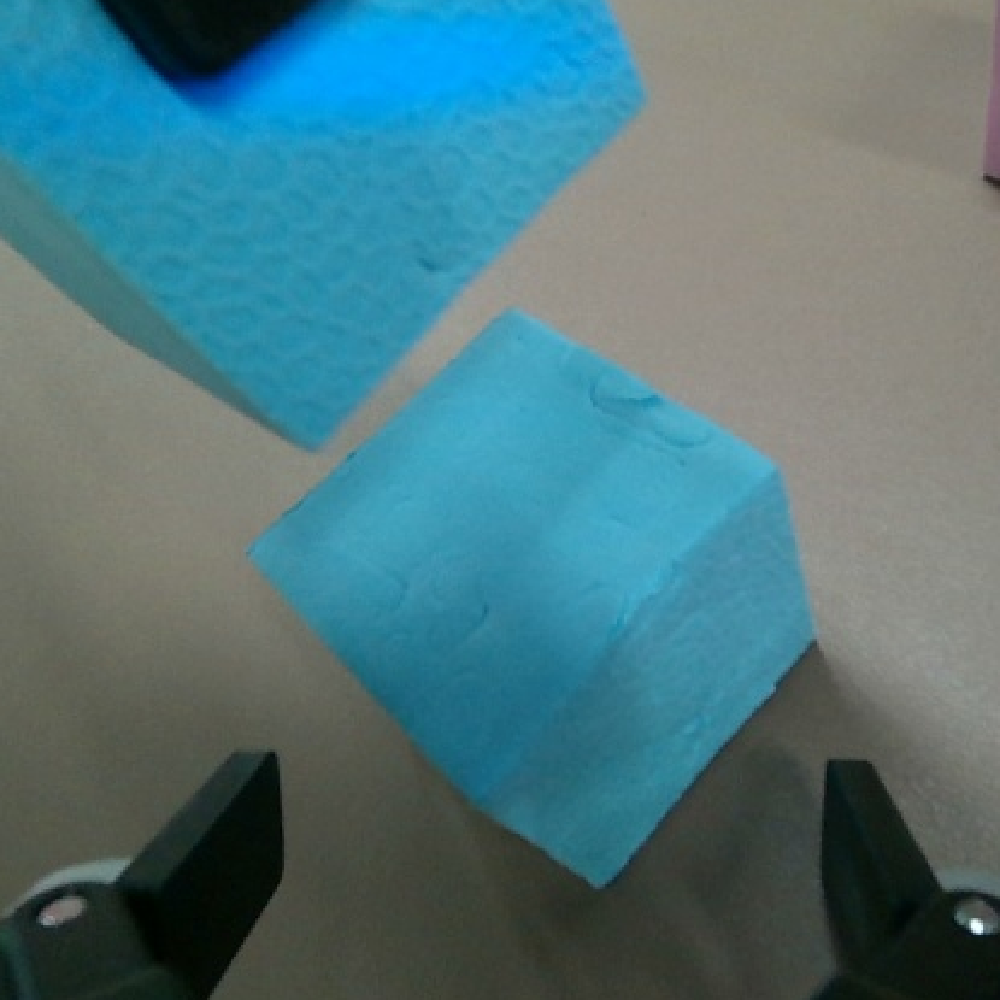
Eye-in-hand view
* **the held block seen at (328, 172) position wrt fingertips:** 2.4 cm left; 9.7 cm up; 4.6 cm back.
